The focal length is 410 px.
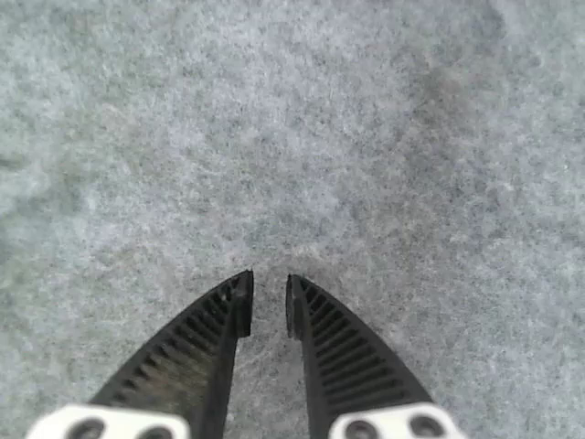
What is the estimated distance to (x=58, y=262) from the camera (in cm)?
12.6

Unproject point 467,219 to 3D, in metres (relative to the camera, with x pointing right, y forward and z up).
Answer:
(0.059, 0.146, 0.000)

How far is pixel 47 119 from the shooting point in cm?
12.8

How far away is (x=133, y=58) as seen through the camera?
0.134m

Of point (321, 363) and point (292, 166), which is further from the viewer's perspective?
point (292, 166)

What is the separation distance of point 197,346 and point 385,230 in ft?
0.242

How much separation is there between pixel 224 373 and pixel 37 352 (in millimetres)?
68

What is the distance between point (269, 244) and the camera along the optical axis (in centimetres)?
13.5

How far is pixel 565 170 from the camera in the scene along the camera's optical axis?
15.3 cm

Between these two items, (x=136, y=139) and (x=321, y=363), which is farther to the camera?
(x=136, y=139)

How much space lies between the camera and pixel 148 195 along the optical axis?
13.1cm

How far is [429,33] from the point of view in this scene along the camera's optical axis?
0.486 feet

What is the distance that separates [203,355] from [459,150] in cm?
11.0

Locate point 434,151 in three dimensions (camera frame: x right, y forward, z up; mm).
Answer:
(47, 146, 24)

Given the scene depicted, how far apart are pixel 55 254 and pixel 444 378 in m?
0.132

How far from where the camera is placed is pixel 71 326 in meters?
0.125

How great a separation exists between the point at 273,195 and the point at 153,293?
49 millimetres

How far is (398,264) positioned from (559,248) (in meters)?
0.062

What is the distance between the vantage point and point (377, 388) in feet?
0.283

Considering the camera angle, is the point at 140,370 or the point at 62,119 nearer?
the point at 140,370

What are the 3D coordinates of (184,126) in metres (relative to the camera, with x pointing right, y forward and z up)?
(-0.038, 0.134, 0.030)
